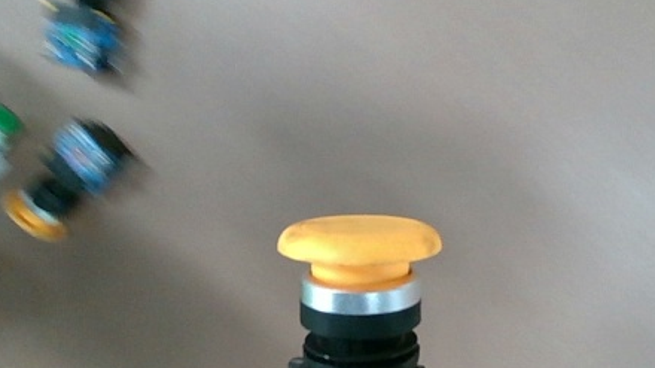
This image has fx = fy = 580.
Question: From the image, estimate how long the yellow cap near (x=360, y=254) really is. Use cm.
Answer: It comes to about 4 centimeters.

Question: What depth does the camera see the yellow cap near (x=360, y=254) at in cm?
Answer: Close to 13 centimeters.

